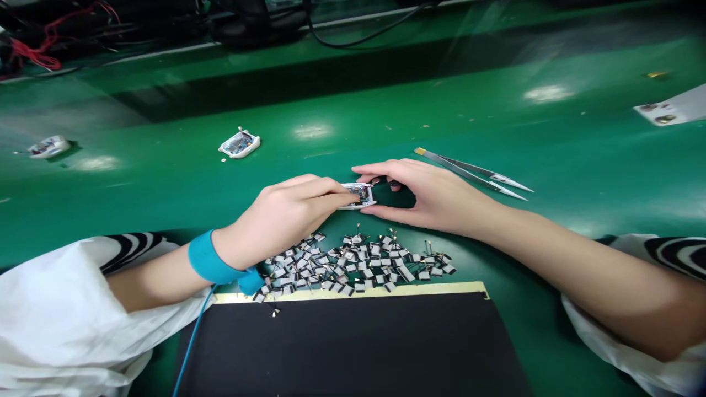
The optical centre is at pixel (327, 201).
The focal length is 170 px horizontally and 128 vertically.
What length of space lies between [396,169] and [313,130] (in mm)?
157

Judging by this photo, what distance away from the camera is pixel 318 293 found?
0.151 metres

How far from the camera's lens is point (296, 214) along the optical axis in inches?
4.49

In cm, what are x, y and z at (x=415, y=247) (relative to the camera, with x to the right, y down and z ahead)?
(8.5, 5.9, 16.5)

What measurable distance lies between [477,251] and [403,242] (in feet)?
0.208

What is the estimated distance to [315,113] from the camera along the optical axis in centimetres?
25.1

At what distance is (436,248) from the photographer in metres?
0.161

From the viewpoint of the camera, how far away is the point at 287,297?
0.153 meters

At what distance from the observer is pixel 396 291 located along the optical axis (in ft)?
0.483

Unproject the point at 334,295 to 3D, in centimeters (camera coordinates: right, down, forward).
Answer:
(0.5, 10.8, 14.9)

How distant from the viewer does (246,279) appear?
14.7 centimetres

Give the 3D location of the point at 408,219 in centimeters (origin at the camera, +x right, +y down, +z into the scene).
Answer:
(7.1, 2.0, 15.1)

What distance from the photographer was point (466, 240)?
0.159 meters

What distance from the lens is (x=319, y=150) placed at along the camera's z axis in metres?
0.222

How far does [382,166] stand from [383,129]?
123 millimetres
